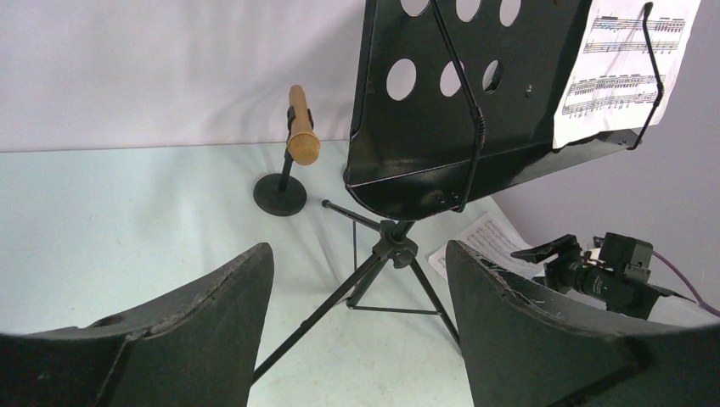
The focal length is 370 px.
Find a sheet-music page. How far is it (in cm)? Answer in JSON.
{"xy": [610, 88], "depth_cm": 36.5}
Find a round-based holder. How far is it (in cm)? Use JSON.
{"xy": [281, 203], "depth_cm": 77.1}
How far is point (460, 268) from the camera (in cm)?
12.7
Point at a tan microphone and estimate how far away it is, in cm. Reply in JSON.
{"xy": [303, 143], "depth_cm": 55.0}
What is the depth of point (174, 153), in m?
0.783
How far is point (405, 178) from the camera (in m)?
0.228
